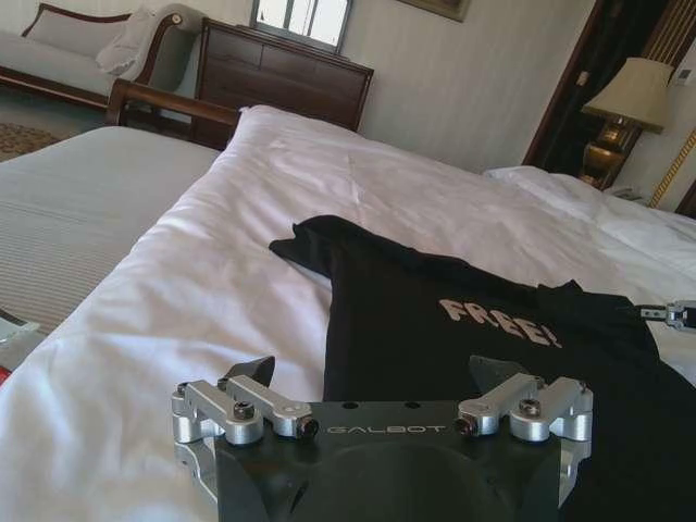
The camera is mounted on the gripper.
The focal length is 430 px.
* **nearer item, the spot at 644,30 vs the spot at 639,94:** The spot at 639,94.
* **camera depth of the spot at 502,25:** 3.32 m.
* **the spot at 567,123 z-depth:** 3.52 m.
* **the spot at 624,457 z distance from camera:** 0.39 m.
